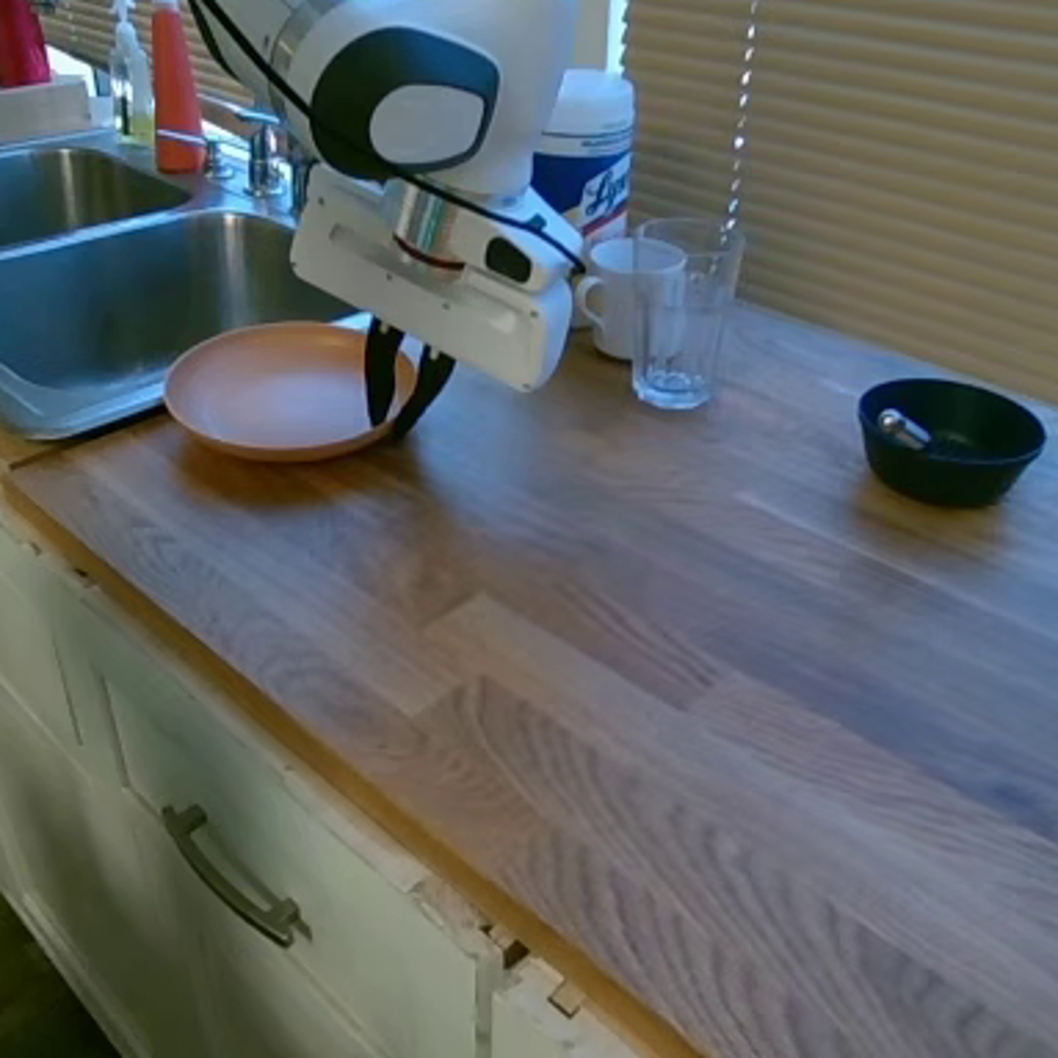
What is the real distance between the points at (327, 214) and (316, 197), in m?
0.013
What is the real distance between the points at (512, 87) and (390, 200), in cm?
11.1
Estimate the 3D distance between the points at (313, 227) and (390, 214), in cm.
7.8
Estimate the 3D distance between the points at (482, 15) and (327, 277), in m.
0.229
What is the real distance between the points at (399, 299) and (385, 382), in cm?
7.1
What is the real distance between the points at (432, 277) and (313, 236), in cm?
9.0
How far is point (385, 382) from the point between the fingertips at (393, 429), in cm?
4.6
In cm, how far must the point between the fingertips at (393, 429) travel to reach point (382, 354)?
6.7
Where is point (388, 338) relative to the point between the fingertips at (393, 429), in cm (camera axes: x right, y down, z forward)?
0.1, -6.1, -5.3
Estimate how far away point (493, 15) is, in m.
0.576
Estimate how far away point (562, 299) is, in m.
0.689
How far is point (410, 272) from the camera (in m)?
0.717
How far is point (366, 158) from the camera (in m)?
0.569
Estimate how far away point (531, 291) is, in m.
0.666
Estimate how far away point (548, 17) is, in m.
0.591
